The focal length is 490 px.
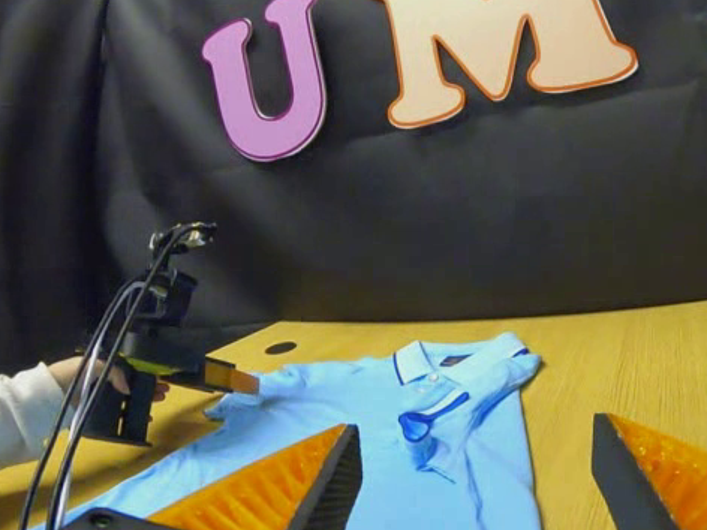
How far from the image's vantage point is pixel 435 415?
0.417 metres

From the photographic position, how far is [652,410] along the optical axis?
13.18 inches

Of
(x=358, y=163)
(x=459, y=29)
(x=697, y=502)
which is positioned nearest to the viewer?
(x=697, y=502)

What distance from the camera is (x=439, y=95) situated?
627 mm

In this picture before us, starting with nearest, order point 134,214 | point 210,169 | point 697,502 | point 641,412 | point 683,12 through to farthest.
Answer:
point 697,502, point 641,412, point 683,12, point 210,169, point 134,214

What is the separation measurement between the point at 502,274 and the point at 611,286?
16.0 cm

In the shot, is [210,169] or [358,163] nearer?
[358,163]

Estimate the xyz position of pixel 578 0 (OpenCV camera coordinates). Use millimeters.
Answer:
(286, -407, 497)

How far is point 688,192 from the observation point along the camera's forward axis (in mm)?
494

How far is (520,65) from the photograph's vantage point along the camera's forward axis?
0.563 meters

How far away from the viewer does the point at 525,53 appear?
0.556 m

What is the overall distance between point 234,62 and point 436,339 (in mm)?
644

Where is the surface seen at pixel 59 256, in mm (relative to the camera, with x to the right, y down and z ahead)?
(-687, -1, 943)

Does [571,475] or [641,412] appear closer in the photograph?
[571,475]

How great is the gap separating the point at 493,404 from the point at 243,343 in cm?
51.7

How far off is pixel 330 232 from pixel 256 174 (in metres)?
0.185

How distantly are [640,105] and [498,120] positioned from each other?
0.197 m

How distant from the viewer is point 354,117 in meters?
0.706

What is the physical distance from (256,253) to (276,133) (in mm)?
254

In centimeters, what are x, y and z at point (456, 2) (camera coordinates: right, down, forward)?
(12.9, -43.1, 58.3)

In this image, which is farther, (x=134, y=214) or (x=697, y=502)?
(x=134, y=214)

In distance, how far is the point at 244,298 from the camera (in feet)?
3.086

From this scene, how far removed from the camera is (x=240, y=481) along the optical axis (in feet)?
0.375
